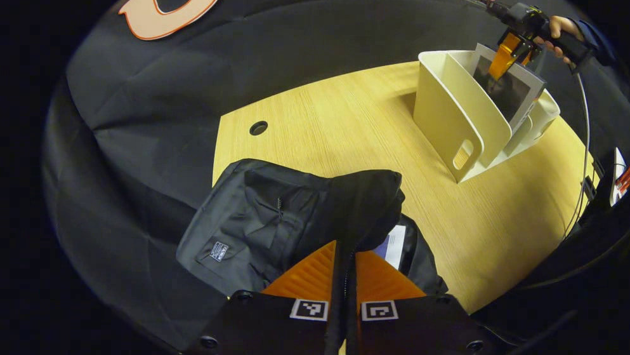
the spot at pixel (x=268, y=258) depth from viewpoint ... 30.7cm
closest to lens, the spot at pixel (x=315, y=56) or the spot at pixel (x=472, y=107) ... the spot at pixel (x=472, y=107)
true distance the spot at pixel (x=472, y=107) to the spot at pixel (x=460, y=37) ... 38.8cm
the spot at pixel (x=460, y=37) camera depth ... 37.1cm
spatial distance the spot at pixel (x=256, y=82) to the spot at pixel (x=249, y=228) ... 47.0cm
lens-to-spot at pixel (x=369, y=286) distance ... 8.7cm
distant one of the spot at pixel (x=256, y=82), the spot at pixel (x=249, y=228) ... the spot at pixel (x=256, y=82)
